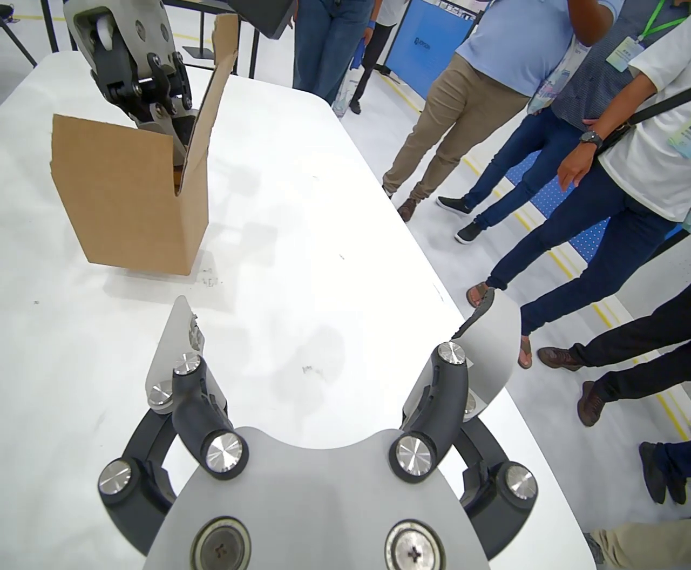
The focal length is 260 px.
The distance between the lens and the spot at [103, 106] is 14.9 in.
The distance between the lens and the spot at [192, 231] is 8.7 in.
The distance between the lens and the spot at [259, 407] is 8.3 in.
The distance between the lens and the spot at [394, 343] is 11.4 in.
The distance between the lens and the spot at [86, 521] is 5.6 in.
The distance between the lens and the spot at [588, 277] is 39.3 in.
